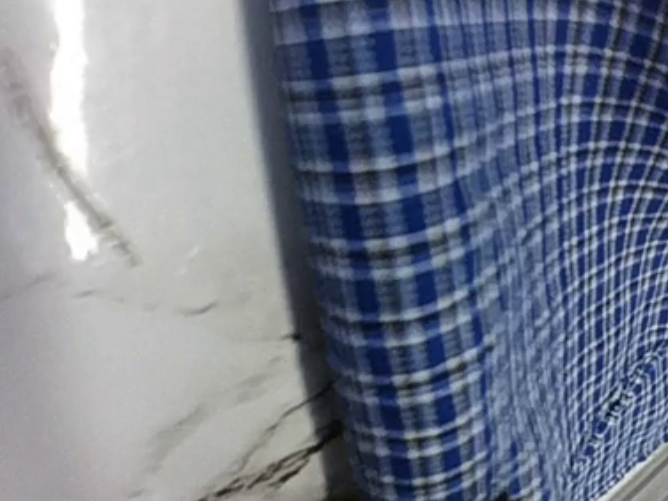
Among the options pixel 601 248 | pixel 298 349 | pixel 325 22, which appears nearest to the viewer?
pixel 325 22

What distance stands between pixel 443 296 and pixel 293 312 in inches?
0.84

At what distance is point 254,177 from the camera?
0.07 m

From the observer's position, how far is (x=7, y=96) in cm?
5.6

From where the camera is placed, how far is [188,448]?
78mm

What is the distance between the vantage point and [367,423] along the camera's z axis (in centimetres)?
8.1

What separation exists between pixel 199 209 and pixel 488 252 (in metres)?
0.04

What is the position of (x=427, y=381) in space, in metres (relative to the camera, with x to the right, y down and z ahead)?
(0.012, 0.017, 0.077)

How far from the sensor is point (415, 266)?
0.07 m

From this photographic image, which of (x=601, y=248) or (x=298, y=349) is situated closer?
(x=298, y=349)

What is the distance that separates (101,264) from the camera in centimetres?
6.6

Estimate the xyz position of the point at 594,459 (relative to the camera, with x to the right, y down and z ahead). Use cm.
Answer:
(6.4, 5.4, 13.5)

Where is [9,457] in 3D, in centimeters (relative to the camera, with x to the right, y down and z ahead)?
(-4.1, 2.5, 6.4)

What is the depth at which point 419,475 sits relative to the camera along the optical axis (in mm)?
83

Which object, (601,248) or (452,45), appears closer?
(452,45)

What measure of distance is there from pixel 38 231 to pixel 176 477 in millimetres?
39

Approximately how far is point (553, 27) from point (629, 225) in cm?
4.7

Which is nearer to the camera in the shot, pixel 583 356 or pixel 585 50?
pixel 585 50

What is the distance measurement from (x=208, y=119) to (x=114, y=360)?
3.1 cm

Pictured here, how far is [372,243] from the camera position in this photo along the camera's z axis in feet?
0.23

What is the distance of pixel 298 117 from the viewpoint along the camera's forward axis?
0.224 feet

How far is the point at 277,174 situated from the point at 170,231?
0.01m

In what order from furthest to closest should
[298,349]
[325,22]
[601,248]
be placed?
[601,248] → [298,349] → [325,22]
